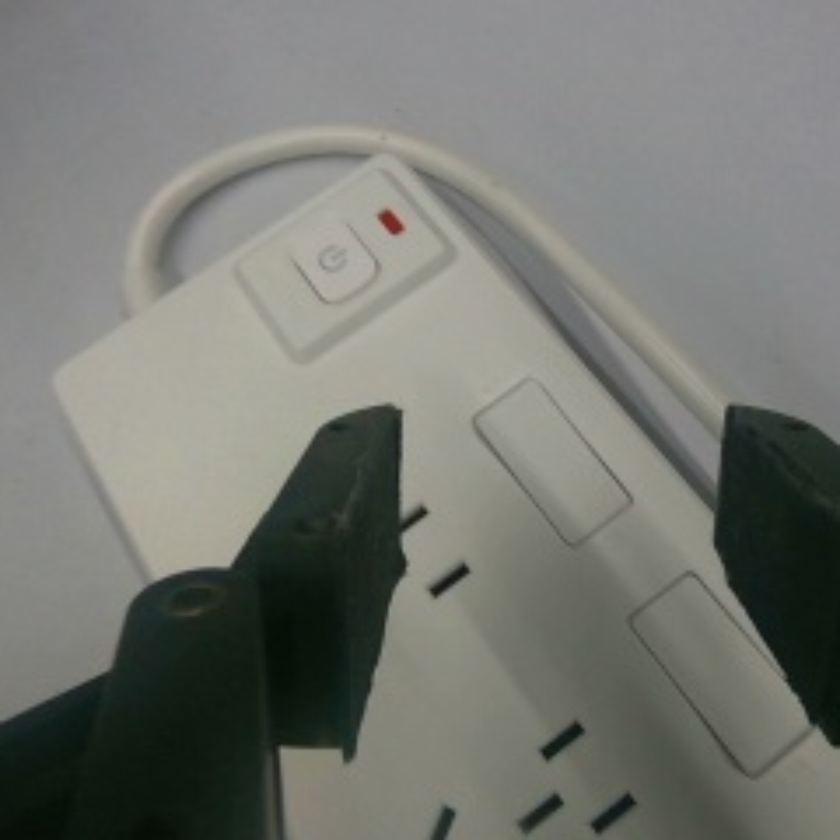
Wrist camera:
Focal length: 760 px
A curtain drawn across the picture starting from the left side would cover which first, the switch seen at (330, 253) or the power strip?
Answer:
The switch
To move the power strip closer to the middle of the picture, which way would it have to go, right or left?
Answer:
Left
If you slide a card upward over the picture from the bottom, which of the switch or the power strip disappears sooner?
Answer:
The power strip
